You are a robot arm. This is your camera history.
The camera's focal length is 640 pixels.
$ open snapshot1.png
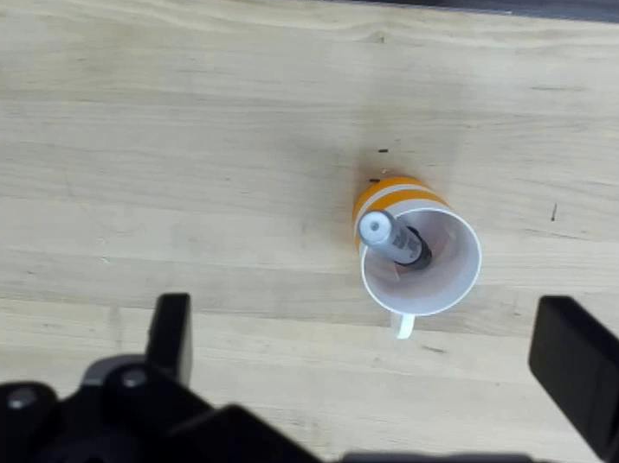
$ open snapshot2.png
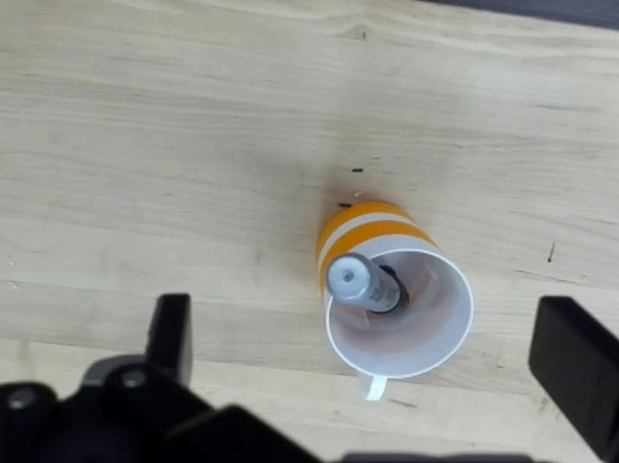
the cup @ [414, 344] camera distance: 0.347 meters
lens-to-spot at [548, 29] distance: 0.358 meters
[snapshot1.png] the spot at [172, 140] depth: 0.443 meters
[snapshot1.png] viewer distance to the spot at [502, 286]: 0.497 meters
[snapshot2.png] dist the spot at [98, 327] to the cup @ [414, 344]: 0.196 meters
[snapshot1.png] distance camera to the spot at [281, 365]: 0.510 meters
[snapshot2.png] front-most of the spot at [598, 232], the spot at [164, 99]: The spot at [164, 99]
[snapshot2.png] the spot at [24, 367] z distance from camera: 0.397 meters
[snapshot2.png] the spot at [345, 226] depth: 0.355 meters
